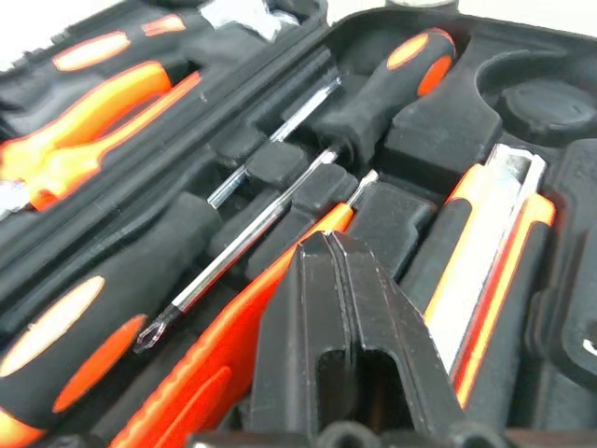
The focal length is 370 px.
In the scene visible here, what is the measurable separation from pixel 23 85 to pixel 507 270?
0.720 ft

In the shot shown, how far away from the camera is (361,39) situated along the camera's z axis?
0.594 ft

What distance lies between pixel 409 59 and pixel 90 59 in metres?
0.15

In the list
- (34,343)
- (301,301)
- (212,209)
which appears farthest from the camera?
(212,209)

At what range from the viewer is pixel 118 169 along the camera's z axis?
5.05 inches

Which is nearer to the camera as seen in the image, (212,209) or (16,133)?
(212,209)

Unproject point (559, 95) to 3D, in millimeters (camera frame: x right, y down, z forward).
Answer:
(104, -52, 143)

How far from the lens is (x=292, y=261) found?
8.1 cm

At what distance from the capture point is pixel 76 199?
4.76 inches

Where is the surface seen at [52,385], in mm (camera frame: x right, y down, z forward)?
(-62, 40, 92)

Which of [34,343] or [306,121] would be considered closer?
[34,343]

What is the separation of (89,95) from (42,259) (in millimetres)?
86

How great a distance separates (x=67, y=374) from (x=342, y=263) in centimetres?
7.8

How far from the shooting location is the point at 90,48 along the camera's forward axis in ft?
0.61

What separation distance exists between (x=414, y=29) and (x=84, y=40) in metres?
0.17

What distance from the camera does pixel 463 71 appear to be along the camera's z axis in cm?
14.8

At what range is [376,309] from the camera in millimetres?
63

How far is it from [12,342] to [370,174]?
11.9cm

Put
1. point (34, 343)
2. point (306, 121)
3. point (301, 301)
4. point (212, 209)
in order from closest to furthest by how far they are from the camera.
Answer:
point (301, 301), point (34, 343), point (212, 209), point (306, 121)

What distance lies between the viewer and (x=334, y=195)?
0.386ft

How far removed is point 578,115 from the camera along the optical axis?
0.14 meters

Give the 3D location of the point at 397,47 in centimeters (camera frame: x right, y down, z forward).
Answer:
(4.8, -8.7, 17.6)

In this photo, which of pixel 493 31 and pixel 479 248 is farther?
pixel 493 31
